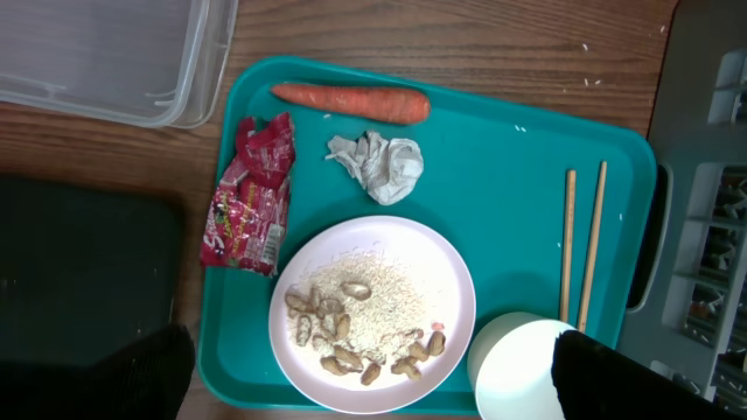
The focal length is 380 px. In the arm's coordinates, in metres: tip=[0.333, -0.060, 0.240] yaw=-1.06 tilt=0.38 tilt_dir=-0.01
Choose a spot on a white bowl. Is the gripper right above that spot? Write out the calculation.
White bowl: pixel (530, 394)
Where the gripper would land: (317, 214)
Offset right in the picture ≈ 0.213 m
Offset up in the picture ≈ -0.189 m
Picture right, in the arm's axes = (cos(yaw), sin(yaw)) = (cos(-1.06), sin(-1.06)) = (0.489, -0.872)
Picture up, in the arm's axes = (-sin(yaw), cos(yaw)) = (0.872, 0.489)
Move = offset right × picture right + offset up × picture up = 0.213 × (0.489, -0.872) + (-0.189) × (0.872, 0.489) = (-0.061, -0.278) m
Goal = tip + move = (0.333, -0.060) + (-0.061, -0.278) = (0.272, -0.338) m
Length of the move = √((-0.061)² + (-0.278)²) = 0.285 m
Lined up (within 0.02 m)? 0.285 ≥ 0.02, so no
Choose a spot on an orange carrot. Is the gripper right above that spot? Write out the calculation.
Orange carrot: pixel (398, 105)
Where the gripper would land: (317, 214)
Offset right in the picture ≈ 0.063 m
Offset up in the picture ≈ 0.091 m
Picture right, in the arm's axes = (cos(yaw), sin(yaw)) = (cos(-1.06), sin(-1.06)) = (0.489, -0.872)
Picture up, in the arm's axes = (-sin(yaw), cos(yaw)) = (0.872, 0.489)
Move = offset right × picture right + offset up × picture up = 0.063 × (0.489, -0.872) + 0.091 × (0.872, 0.489) = (0.110, -0.010) m
Goal = tip + move = (0.333, -0.060) + (0.110, -0.010) = (0.443, -0.070) m
Length of the move = √(0.110² + (-0.010)²) = 0.110 m
Lined up (within 0.02 m)? 0.110 ≥ 0.02, so no
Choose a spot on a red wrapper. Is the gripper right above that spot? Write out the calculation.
Red wrapper: pixel (248, 214)
Where the gripper would land: (317, 214)
Offset right in the picture ≈ -0.056 m
Offset up in the picture ≈ 0.004 m
Picture right, in the arm's axes = (cos(yaw), sin(yaw)) = (cos(-1.06), sin(-1.06)) = (0.489, -0.872)
Picture up, in the arm's axes = (-sin(yaw), cos(yaw)) = (0.872, 0.489)
Move = offset right × picture right + offset up × picture up = -0.056 × (0.489, -0.872) + 0.004 × (0.872, 0.489) = (-0.024, 0.051) m
Goal = tip + move = (0.333, -0.060) + (-0.024, 0.051) = (0.309, -0.009) m
Length of the move = √((-0.024)² + 0.051²) = 0.056 m
Lined up (within 0.02 m)? 0.056 ≥ 0.02, so no
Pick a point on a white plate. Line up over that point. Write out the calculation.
White plate: pixel (409, 243)
Where the gripper would land: (317, 214)
Offset right in the picture ≈ 0.080 m
Offset up in the picture ≈ -0.027 m
Picture right, in the arm's axes = (cos(yaw), sin(yaw)) = (cos(-1.06), sin(-1.06)) = (0.489, -0.872)
Picture up, in the arm's axes = (-sin(yaw), cos(yaw)) = (0.872, 0.489)
Move = offset right × picture right + offset up × picture up = 0.080 × (0.489, -0.872) + (-0.027) × (0.872, 0.489) = (0.016, -0.083) m
Goal = tip + move = (0.333, -0.060) + (0.016, -0.083) = (0.349, -0.143) m
Length of the move = √(0.016² + (-0.083)²) = 0.085 m
Lined up before moving (within 0.02 m)? 0.085 ≥ 0.02, so no
